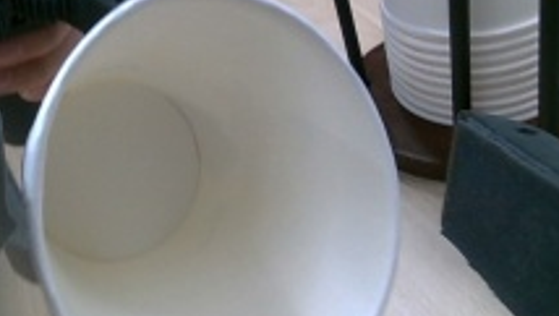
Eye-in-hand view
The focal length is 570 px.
Query: Point (453, 314) vs point (103, 259): is the first one farther from the camera?
A) No
B) Yes
Result: B
Query: Point (69, 77) vs point (301, 144): is the first one farther from the camera?
A) Yes
B) No
Result: B
Query: Point (186, 63) vs point (411, 270): is the first one farther from the camera?
A) Yes
B) No
Result: B
Query: Point (547, 61) — depth?
A) 370 mm
B) 171 mm
Result: B
Query: Kindly provide the distance between point (547, 61) and point (411, 270).
A) 87 mm
B) 132 mm
Result: A
Query: Estimate how far point (69, 77) lies from point (186, 63) in the physical scene.
A) 47 mm
B) 80 mm
C) 28 mm
Result: A
Query: I'm wondering how far point (301, 144) is from point (453, 314).
A) 54 mm
B) 110 mm
C) 27 mm
D) 13 mm
Result: B
